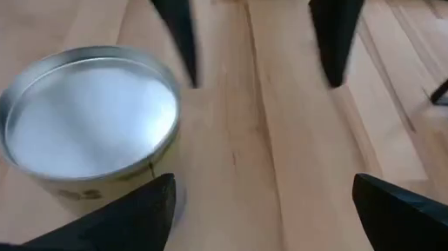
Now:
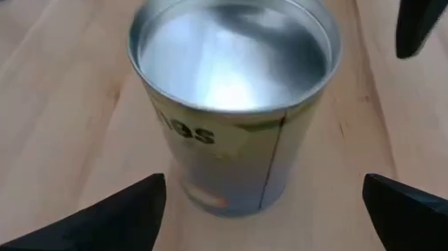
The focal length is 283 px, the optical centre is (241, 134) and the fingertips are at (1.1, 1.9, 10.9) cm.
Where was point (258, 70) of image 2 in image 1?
[120, 130]
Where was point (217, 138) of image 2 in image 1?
[102, 193]
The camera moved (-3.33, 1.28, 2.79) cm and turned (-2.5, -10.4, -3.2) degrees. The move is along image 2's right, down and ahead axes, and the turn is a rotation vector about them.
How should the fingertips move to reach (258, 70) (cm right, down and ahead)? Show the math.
Match in image 1: (120, 130)
Lens distortion: small
With the camera's turn undone = (120, 130) rotated by (2.5, 10.4, 3.2) degrees = (177, 113)
Shift in x = 177 − 258 = -81 px
Pixels from centre = 177 − 241 = -64 px
Depth = (focal length × move right − pixels from centre × move ahead) ÷ shift = (283 × (-3.33) − (-64) × 2.79) ÷ (-81) = (-942.39 − (-178.56)) ÷ (-81) = -763.83 ÷ (-81) = 9.4 cm
Right of the camera = (x − centre x) × depth ÷ focal length = (258 − 241) × 9.4 ÷ 283 = 0.6 cm
Down from the camera = (y − centre y) × depth ÷ focal length = (70 − 134) × 9.4 ÷ 283 = -2.1 cm
Offset = (right, down, depth) − fingertips = (0.6, -2.1, 9.4) − (1.1, 1.9, 10.9) = (-0.5, -4.0, -1.5) cm
Would closing now pinch that exact spot? no
